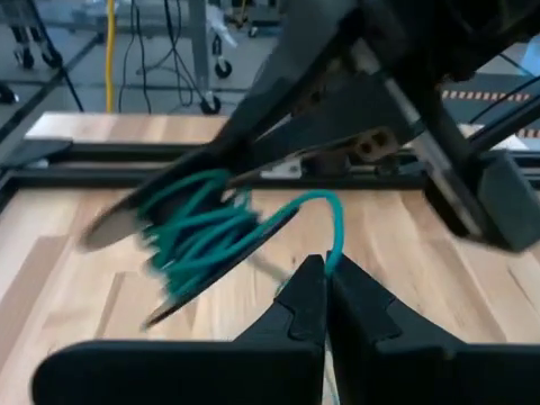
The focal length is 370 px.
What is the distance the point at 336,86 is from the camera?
0.463 feet

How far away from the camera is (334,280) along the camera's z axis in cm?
8.4

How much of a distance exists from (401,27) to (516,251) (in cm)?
8.6

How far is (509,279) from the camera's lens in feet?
1.180

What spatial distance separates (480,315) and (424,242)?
0.317ft

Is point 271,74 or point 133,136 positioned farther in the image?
point 133,136

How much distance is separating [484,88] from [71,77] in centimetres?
287.5

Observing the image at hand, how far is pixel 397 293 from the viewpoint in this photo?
1.128ft

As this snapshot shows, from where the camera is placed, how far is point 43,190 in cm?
43.5

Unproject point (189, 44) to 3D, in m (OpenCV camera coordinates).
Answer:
(-0.454, -0.899, 2.106)

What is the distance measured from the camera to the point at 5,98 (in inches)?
82.95

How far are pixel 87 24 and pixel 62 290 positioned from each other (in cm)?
220.8

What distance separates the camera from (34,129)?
0.527 meters

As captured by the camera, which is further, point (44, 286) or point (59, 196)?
point (59, 196)

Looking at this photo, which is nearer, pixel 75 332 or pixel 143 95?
pixel 75 332

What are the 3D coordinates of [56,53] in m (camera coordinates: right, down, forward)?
(-1.414, -0.993, 2.510)

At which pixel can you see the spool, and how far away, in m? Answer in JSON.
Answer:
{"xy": [200, 230], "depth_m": 0.126}

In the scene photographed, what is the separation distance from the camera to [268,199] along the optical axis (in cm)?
43.9

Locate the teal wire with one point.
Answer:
(338, 225)
